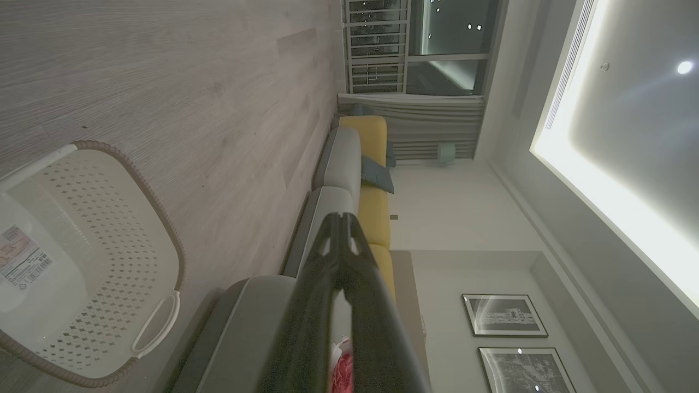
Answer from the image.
> Where along the depth axis is point column 227, row 34, counting from the camera?
(1) 0.44 m
(2) 1.96 m
(3) 0.93 m
3
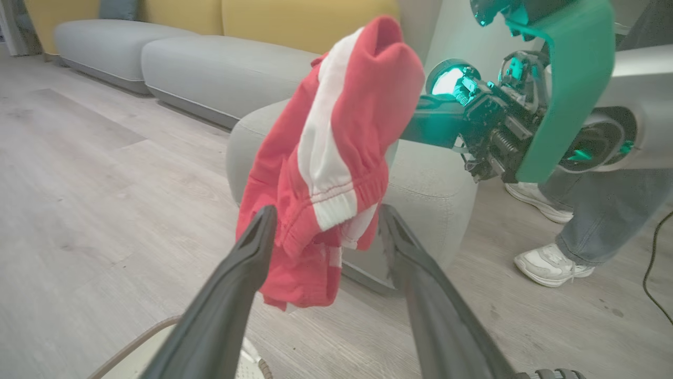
> Where along the depth axis is point column 98, row 216, counting from the camera?
(1) 0.47 m
(2) 0.29 m
(3) 0.77 m
(4) 1.24 m
3
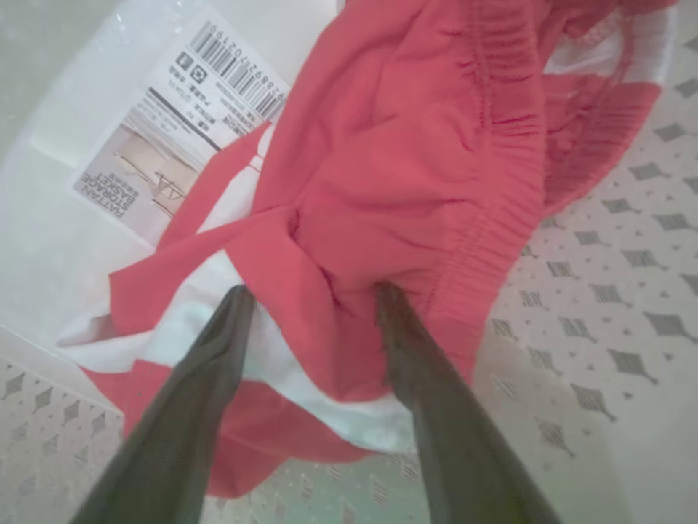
> Where along the depth axis is point column 46, row 84, counting from the camera?
(1) 0.11 m
(2) 0.23 m
(3) 0.93 m
(4) 0.46 m
1
